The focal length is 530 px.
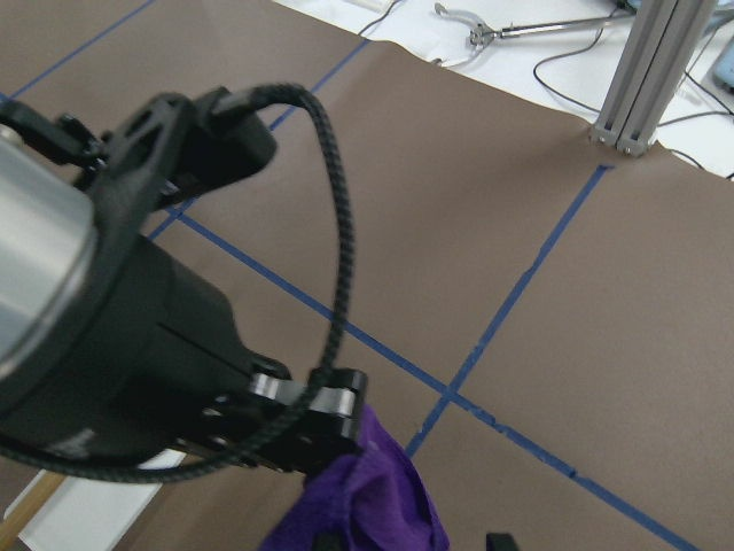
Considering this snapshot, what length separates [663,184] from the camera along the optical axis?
2.026ft

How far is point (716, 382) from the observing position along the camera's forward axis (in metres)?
0.495

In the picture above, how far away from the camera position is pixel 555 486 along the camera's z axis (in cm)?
46.3

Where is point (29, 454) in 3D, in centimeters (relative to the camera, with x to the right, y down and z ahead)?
(-10.3, 5.5, 16.0)

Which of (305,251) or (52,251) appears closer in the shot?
(52,251)

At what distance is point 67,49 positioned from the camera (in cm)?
87.6

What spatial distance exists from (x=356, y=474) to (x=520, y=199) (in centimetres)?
48.5

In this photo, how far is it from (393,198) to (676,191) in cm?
32.6

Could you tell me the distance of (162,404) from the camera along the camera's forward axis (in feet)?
0.575

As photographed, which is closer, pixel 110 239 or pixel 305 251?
pixel 110 239

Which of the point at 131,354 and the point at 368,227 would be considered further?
the point at 368,227

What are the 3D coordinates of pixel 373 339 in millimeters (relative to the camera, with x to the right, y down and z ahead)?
(5, 68, 553)

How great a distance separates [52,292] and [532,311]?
0.483 meters

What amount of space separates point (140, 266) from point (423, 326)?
41.2cm

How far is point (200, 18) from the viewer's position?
88.3cm

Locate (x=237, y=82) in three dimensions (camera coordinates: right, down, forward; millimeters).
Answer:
(-194, -285, 790)

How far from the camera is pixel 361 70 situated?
776 millimetres

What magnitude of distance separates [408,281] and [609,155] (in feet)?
0.982

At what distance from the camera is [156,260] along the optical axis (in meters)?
0.175

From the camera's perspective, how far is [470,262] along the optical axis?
589mm

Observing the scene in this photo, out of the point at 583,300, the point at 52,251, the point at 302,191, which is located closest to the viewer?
the point at 52,251

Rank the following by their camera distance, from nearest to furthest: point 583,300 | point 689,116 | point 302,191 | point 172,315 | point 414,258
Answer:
point 172,315, point 583,300, point 414,258, point 302,191, point 689,116
